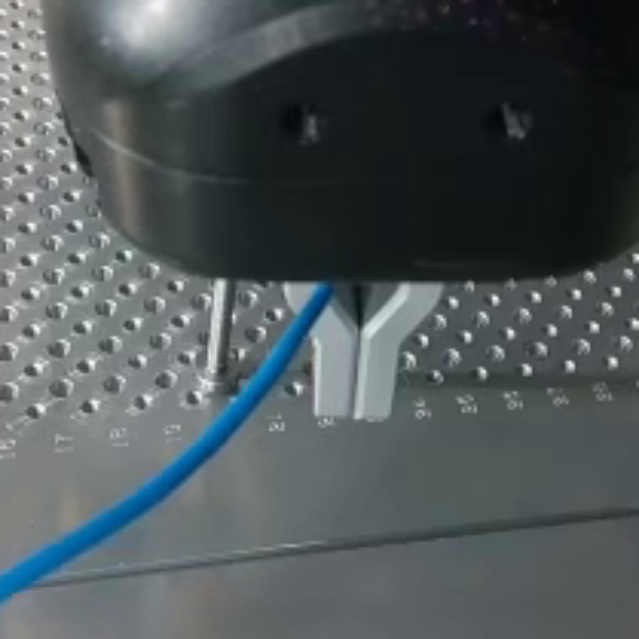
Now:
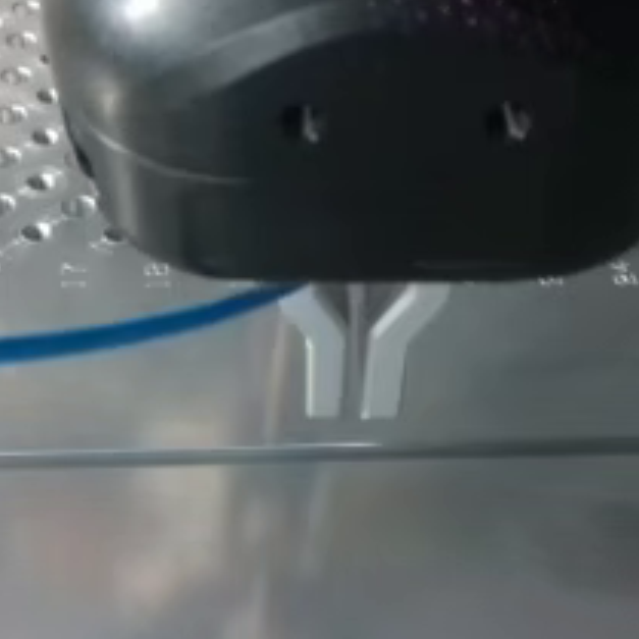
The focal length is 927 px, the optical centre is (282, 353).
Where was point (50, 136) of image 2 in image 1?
[34, 329]
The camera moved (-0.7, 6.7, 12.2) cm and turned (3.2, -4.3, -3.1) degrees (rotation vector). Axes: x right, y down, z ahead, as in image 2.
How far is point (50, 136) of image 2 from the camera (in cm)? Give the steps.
In image 1: (34, 329)
Lens distortion: small
Without the rotation = (34, 329) rotated by (-3.2, 4.3, 3.1) degrees = (107, 369)
Disparity in y = 369 − 136 = 233 px
Pixels from centre = 369 − 353 = 16 px
Depth = (focal length × move down − pixels from centre × move ahead) / disparity = (927 × 6.7 − 16 × 12.2) / 233 = (6210.9 − 195.2) / 233 = 6015.7 / 233 = 25.8 cm
